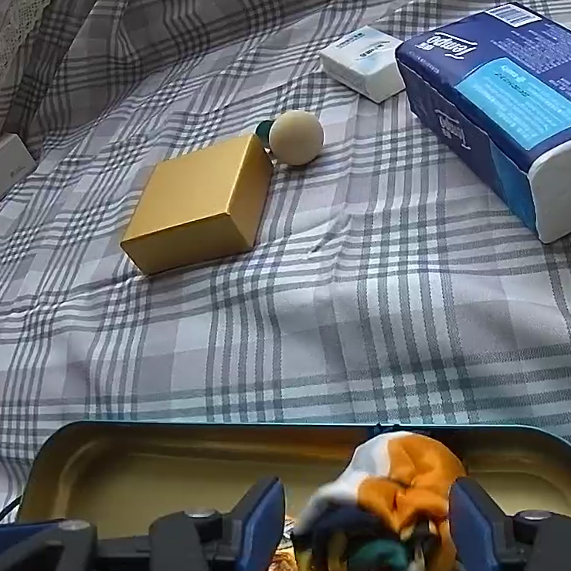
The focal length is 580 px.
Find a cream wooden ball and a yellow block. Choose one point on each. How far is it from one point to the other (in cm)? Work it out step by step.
Cream wooden ball: at (297, 137), depth ≈ 37.1 cm
Yellow block: at (202, 201), depth ≈ 34.5 cm
Difference in the image plane ≈ 7.5 cm
Depth difference = 37.1 - 34.5 = 2.6 cm
Straight-line distance = sqrt(difference in the image plane^2 + depth difference^2) = sqrt(7.5^2 + 2.6^2) = 7.9 cm
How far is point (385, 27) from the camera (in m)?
0.46
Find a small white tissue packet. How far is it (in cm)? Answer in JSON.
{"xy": [361, 61], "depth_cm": 39.6}
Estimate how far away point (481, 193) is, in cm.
32.3
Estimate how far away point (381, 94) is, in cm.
40.1
